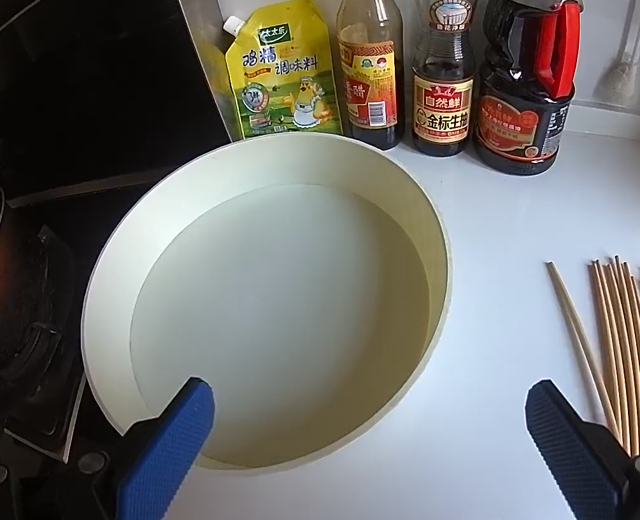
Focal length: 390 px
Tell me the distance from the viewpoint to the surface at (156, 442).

77 mm

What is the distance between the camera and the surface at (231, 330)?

308 mm

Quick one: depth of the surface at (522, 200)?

361 mm

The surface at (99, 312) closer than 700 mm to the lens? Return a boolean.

True

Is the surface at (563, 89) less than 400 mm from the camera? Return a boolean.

True

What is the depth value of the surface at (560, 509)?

195 mm

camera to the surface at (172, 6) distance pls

303 mm

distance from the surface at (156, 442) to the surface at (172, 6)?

381 mm

